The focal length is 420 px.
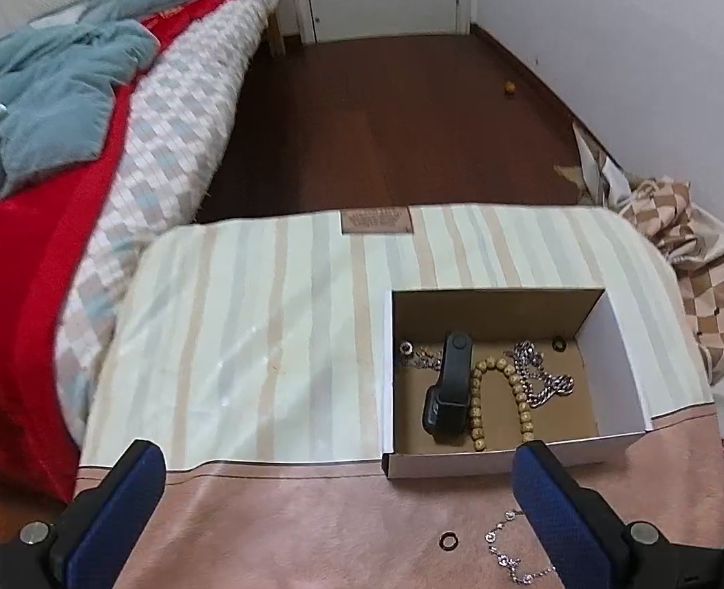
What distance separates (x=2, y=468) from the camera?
40.6 cm

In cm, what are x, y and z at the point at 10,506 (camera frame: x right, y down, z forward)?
(-83.7, 49.8, 64.8)

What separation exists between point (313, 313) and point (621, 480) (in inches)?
12.14

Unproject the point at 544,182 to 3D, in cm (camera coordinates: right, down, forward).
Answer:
(57.5, -35.6, 120.8)

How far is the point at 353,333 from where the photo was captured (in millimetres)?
367

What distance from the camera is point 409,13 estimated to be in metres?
1.95

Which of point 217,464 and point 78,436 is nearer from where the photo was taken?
point 217,464

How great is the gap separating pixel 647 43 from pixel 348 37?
1.68 m

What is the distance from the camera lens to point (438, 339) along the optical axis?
0.35 m

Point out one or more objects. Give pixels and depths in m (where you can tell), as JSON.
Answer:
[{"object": "silver chain", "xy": [543, 376]}, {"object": "wooden bead bracelet", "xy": [502, 397]}, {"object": "black wristband", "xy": [446, 386], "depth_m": 0.283}, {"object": "small dark ring", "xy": [448, 539]}, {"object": "striped cloth", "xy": [264, 335], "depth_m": 0.370}, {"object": "thin silver bracelet", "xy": [515, 555]}]

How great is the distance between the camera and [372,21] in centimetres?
197.9

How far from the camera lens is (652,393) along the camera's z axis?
1.024ft

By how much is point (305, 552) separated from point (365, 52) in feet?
7.12

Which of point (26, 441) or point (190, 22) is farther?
point (190, 22)

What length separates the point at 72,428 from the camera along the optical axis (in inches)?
13.14

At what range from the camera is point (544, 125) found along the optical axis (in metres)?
1.42

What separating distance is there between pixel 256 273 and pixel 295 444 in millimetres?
182

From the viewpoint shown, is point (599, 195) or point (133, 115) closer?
point (133, 115)
